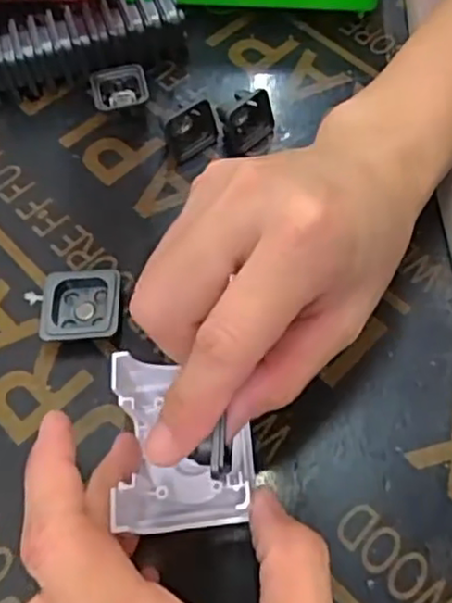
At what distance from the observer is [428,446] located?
256 mm

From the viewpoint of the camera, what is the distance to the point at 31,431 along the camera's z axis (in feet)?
0.873

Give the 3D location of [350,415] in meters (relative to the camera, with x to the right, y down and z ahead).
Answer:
(0.049, 0.043, 0.260)

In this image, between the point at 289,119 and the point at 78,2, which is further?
the point at 78,2

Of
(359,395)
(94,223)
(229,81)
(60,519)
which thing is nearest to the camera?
(60,519)

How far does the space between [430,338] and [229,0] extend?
0.210m

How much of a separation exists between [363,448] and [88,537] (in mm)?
114

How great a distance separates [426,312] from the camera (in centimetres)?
27.9

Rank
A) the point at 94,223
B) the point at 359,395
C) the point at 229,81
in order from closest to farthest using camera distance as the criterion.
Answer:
the point at 359,395, the point at 94,223, the point at 229,81

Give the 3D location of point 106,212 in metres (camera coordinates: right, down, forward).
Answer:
(-0.055, -0.042, 0.306)

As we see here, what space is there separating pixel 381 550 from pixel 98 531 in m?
0.109

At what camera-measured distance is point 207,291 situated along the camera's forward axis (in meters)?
0.193

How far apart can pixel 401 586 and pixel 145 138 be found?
8.74 inches

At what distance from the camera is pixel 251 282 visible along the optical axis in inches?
7.43

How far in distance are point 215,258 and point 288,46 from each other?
0.202 metres

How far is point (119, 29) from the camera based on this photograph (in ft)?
1.058

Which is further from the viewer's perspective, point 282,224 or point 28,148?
point 28,148

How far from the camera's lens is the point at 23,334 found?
0.282 meters

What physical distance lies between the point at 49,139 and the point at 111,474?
0.176 metres

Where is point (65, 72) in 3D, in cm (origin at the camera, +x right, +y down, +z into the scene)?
(-8.3, -11.8, 33.3)

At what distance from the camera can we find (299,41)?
1.135 feet

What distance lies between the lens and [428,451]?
0.256 m

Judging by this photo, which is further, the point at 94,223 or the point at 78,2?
the point at 78,2
